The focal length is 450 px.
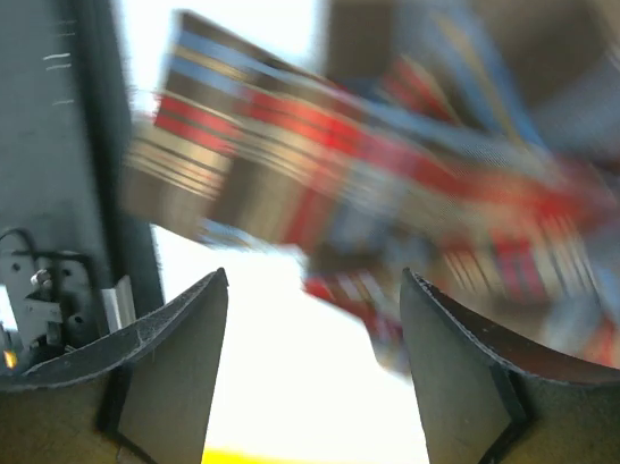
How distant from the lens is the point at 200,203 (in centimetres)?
26.1

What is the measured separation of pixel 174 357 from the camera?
97 millimetres

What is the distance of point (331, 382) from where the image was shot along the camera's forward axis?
0.321 meters

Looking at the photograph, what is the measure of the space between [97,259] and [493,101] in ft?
0.882

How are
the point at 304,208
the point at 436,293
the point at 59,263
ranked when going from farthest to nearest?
the point at 59,263
the point at 304,208
the point at 436,293

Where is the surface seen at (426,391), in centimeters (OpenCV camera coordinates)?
(3.1, 4.3, 11.8)

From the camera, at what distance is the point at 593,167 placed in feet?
0.643

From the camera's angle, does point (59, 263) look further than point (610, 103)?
Yes

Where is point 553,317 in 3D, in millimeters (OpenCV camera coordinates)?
(141, 49, 253)

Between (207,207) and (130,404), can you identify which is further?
(207,207)

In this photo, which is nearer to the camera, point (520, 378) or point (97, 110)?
point (520, 378)

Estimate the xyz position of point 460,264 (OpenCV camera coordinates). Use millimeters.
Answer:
(85, 19, 249)

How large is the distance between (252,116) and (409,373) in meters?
0.185

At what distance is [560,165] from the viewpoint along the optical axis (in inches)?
7.83

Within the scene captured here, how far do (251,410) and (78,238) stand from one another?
0.180 meters

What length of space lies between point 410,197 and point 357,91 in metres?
0.061

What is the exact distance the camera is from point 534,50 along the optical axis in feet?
0.601

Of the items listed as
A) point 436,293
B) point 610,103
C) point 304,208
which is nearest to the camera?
point 436,293

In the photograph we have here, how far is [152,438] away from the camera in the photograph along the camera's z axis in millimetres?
85

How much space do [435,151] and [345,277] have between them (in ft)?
0.293

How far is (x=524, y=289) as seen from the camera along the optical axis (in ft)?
0.794

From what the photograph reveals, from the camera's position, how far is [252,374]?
0.331m

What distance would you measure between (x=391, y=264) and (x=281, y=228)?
0.067m
